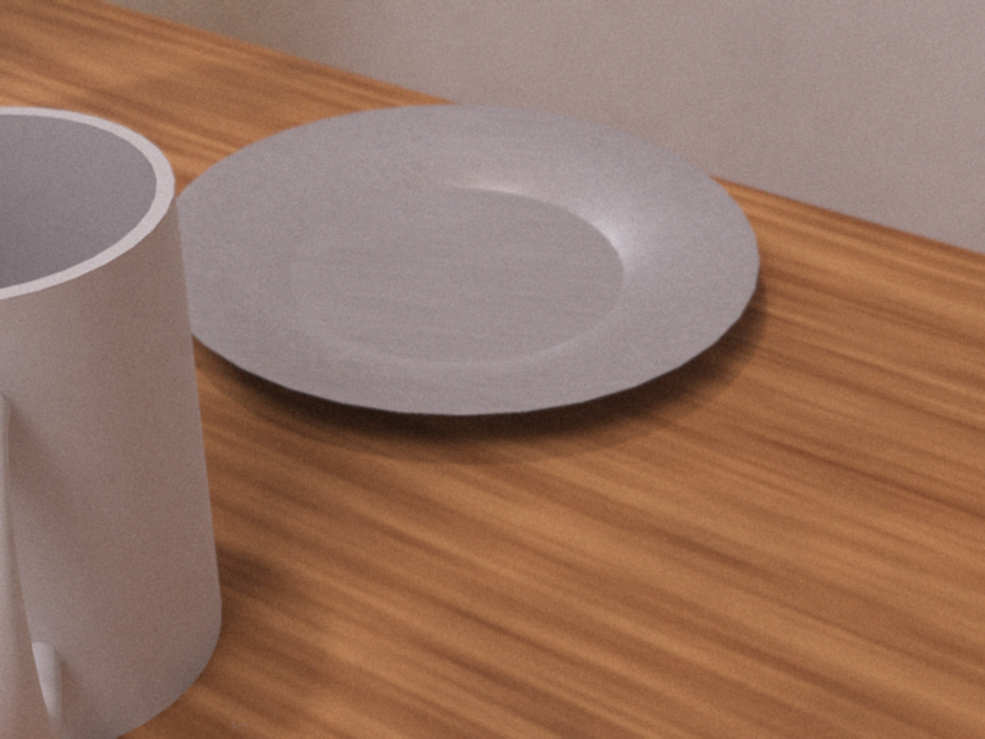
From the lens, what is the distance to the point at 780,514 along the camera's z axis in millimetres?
365

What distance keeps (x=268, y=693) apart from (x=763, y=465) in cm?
13.4

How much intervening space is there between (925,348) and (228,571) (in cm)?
19.7

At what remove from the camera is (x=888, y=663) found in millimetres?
326

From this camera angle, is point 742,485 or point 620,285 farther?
point 620,285

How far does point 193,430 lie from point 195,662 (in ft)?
0.170

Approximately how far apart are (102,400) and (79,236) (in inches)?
2.28

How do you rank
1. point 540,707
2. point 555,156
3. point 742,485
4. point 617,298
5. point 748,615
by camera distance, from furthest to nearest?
1. point 555,156
2. point 617,298
3. point 742,485
4. point 748,615
5. point 540,707

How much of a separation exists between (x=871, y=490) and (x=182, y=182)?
23.8cm

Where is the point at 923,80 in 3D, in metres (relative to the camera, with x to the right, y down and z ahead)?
(0.153, -0.102, 0.554)

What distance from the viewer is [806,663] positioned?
12.82 inches

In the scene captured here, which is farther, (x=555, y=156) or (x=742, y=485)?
(x=555, y=156)

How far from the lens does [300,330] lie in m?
0.408

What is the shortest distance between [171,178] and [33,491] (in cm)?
6.0

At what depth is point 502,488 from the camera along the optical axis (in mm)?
371

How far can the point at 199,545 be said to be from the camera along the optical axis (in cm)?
30.8

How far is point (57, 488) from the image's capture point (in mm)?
268

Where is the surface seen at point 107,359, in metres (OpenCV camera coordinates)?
(-0.064, -0.002, 0.262)

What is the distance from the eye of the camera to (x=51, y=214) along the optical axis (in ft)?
1.014

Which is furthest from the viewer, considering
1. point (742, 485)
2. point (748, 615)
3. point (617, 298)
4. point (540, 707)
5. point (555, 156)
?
point (555, 156)

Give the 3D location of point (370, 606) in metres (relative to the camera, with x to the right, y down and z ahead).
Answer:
(-0.026, 0.051, 0.337)

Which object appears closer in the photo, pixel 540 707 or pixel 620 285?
pixel 540 707

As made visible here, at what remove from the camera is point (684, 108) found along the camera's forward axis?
612mm
